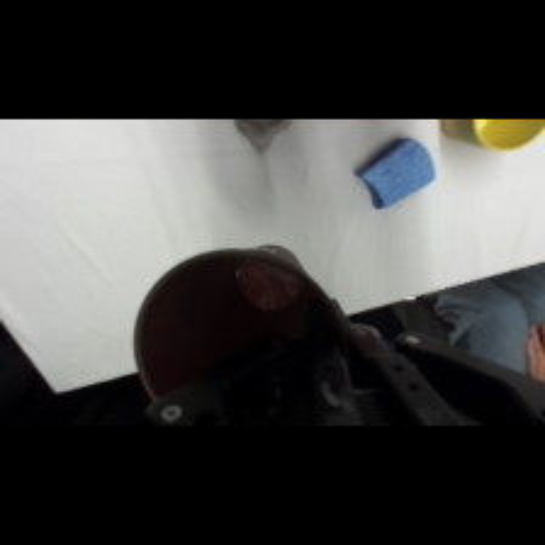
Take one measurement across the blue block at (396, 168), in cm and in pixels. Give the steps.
Physical size ~ 5.6 cm
Edge pixels: (387, 152), (409, 192)
Size in the image = sqrt((409 - 387)**2 + (192 - 152)**2) = 46 px
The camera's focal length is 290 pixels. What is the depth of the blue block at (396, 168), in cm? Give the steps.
Distance from the camera = focal length * physical size / size in the image = 290 * 5.6 / 46 = 35.3 cm
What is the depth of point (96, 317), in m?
0.468
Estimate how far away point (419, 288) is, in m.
0.450
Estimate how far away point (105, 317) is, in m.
0.468
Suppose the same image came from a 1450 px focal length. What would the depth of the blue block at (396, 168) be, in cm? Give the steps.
Distance from the camera = focal length * physical size / size in the image = 1450 * 5.6 / 46 = 176.5 cm
